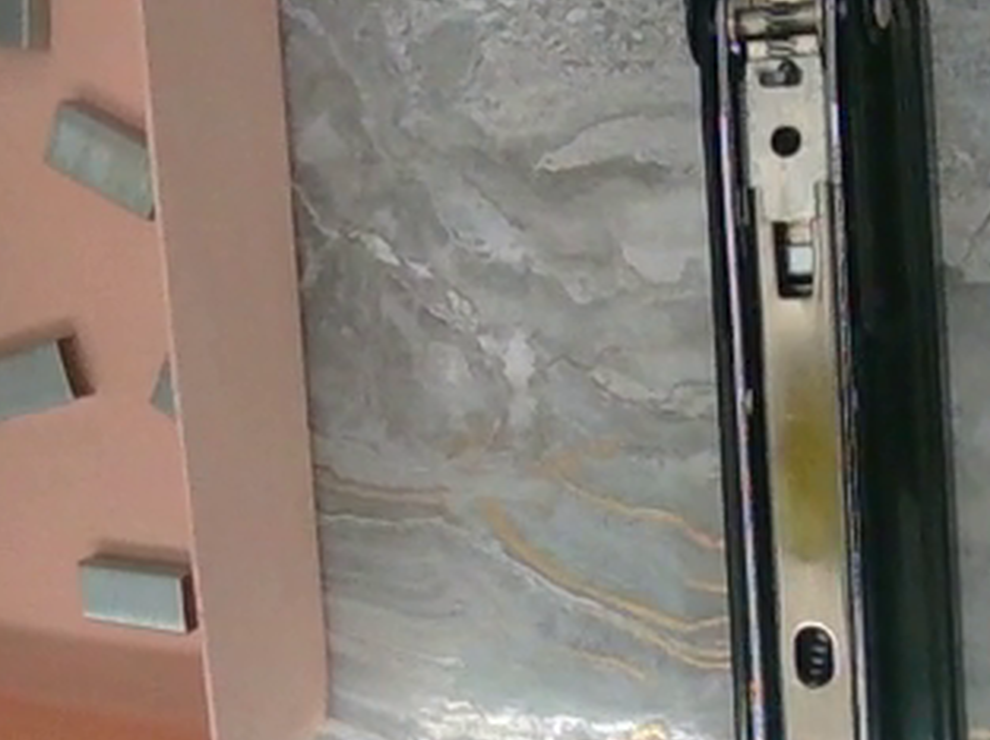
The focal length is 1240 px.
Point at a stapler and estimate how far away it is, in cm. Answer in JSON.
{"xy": [811, 42], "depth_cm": 15.8}
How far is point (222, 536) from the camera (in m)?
0.20
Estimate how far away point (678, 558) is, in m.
0.21
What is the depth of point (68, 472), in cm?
25.1
